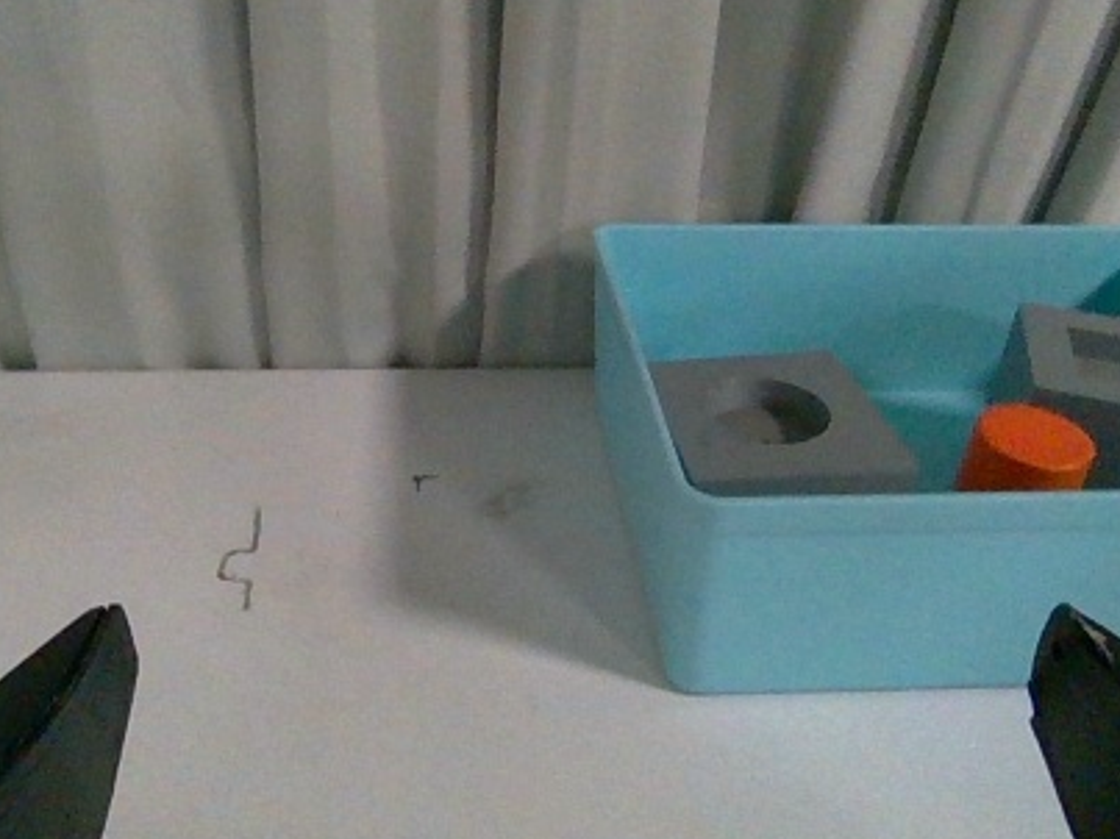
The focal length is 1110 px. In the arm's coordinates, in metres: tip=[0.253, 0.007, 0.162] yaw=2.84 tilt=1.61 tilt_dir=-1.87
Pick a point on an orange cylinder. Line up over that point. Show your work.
Orange cylinder: at (1026, 445)
Where the gripper would land: below the picture
Offset right in the picture ≈ 0.226 m
Offset up in the picture ≈ 0.298 m
Picture right, in the arm's axes = (cos(yaw), sin(yaw)) = (cos(2.84), sin(2.84)) = (-0.955, 0.297)
Picture up, in the arm's axes = (-sin(yaw), cos(yaw)) = (-0.297, -0.955)
Move = offset right × picture right + offset up × picture up = 0.226 × (-0.955, 0.297) + 0.298 × (-0.297, -0.955) = (-0.304, -0.217) m
Target = tip + move = (0.253, 0.007) + (-0.304, -0.217) = (-0.051, -0.210) m
Distance to move = √((-0.304)² + (-0.217)²) = 0.374 m
Lined up before the move (within 0.02 m)? 0.374 ≥ 0.02, so no
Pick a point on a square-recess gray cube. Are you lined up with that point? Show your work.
Square-recess gray cube: at (760, 423)
Where the gripper would land: below the picture
Offset right in the picture ≈ 0.127 m
Offset up in the picture ≈ 0.333 m
Picture right, in the arm's axes = (cos(yaw), sin(yaw)) = (cos(2.84), sin(2.84)) = (-0.955, 0.297)
Picture up, in the arm's axes = (-sin(yaw), cos(yaw)) = (-0.297, -0.955)
Move = offset right × picture right + offset up × picture up = 0.127 × (-0.955, 0.297) + 0.333 × (-0.297, -0.955) = (-0.220, -0.280) m
Target = tip + move = (0.253, 0.007) + (-0.220, -0.280) = (0.033, -0.273) m
Distance to move = √((-0.220)² + (-0.280)²) = 0.356 m
Lined up (within 0.02 m)? 0.356 ≥ 0.02, so no
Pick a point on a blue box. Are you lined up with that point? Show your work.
Blue box: at (779, 590)
Where the gripper would land: below the picture
Offset right in the picture ≈ 0.114 m
Offset up in the picture ≈ 0.240 m
Picture right, in the arm's axes = (cos(yaw), sin(yaw)) = (cos(2.84), sin(2.84)) = (-0.955, 0.297)
Picture up, in the arm's axes = (-sin(yaw), cos(yaw)) = (-0.297, -0.955)
Move = offset right × picture right + offset up × picture up = 0.114 × (-0.955, 0.297) + 0.240 × (-0.297, -0.955) = (-0.180, -0.195) m
Target = tip + move = (0.253, 0.007) + (-0.180, -0.195) = (0.073, -0.188) m
Distance to move = √((-0.180)² + (-0.195)²) = 0.265 m
Lined up (within 0.02 m)? 0.265 ≥ 0.02, so no
